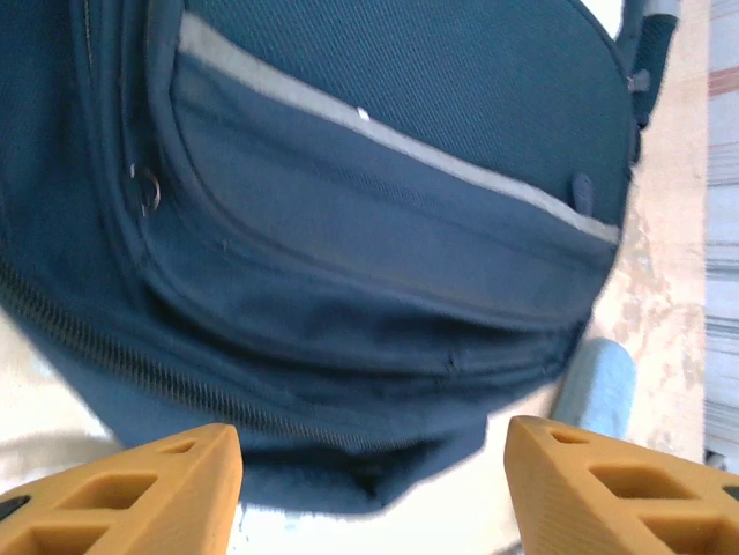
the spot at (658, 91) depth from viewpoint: 29.4 centimetres
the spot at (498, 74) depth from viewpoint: 19.3 centimetres
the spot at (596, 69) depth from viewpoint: 23.3 centimetres
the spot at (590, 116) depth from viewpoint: 23.2 centimetres
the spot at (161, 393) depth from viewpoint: 12.6 centimetres
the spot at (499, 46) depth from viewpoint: 19.1 centimetres
